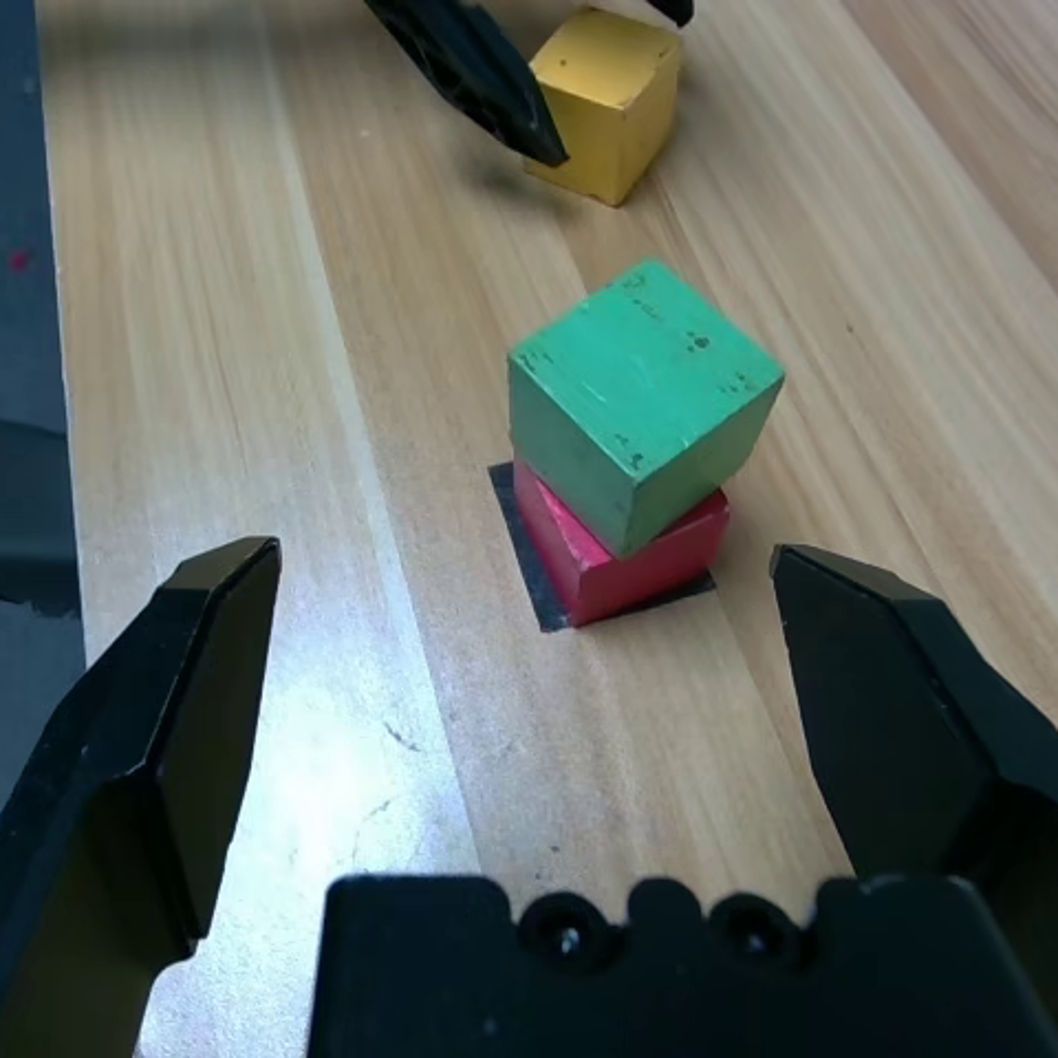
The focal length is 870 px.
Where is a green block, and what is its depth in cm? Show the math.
Location: (644, 397)
Opposite edges: (549, 483), (723, 318)
Span in the image = √((723 - 549)² + (483 - 318)²) = 240 px
Physical span ≈ 5.2 cm
Depth = focal length · physical span / span in the image = 870 · 5.2 / 240 = 18.9 cm
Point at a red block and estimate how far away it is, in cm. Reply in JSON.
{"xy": [594, 583], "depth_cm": 21.0}
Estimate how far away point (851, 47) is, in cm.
33.0
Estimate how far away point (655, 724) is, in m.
0.221
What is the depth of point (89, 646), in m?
0.240
